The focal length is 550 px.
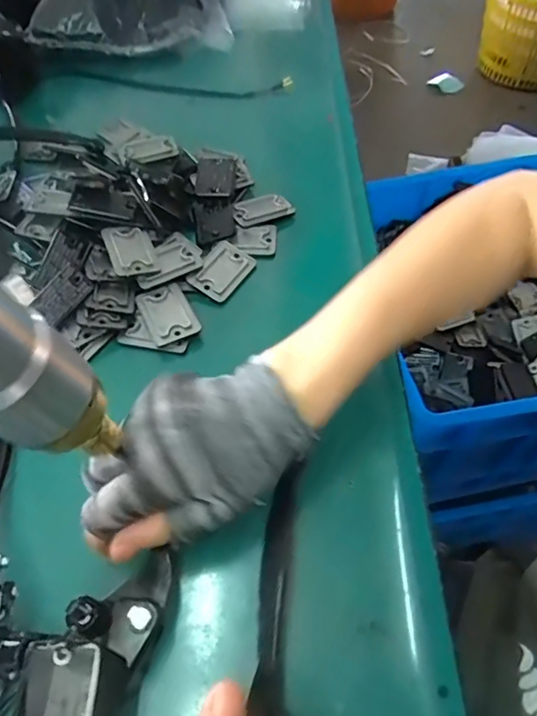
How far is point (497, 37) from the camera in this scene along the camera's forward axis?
199.4 centimetres

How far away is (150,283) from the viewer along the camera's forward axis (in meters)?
0.417

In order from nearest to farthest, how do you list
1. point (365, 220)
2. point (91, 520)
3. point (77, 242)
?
point (91, 520) → point (77, 242) → point (365, 220)

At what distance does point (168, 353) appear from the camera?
39.8 centimetres

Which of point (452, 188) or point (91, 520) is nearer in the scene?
point (91, 520)

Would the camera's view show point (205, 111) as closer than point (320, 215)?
No

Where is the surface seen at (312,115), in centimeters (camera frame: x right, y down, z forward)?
(4.8, -26.4, 59.4)

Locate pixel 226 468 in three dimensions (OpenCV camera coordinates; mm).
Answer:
(-21, 56, 275)

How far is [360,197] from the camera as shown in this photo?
0.502 meters

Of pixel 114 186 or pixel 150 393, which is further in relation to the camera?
pixel 114 186

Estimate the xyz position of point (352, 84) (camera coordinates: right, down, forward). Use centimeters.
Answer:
(33.0, -108.5, 216.5)

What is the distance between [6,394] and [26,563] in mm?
199

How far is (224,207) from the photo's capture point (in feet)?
1.557

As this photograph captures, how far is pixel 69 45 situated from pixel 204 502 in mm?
611

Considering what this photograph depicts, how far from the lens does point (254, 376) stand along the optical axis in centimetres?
29.9

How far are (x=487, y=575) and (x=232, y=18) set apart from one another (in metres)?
0.685

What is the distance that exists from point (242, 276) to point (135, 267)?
0.281 ft

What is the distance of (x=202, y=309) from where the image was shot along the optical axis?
0.423 meters

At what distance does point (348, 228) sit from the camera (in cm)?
47.0

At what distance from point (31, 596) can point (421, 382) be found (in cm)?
49.5

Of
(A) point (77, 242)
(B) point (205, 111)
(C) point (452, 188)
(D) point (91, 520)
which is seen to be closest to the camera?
(D) point (91, 520)

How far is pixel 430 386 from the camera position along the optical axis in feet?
2.207
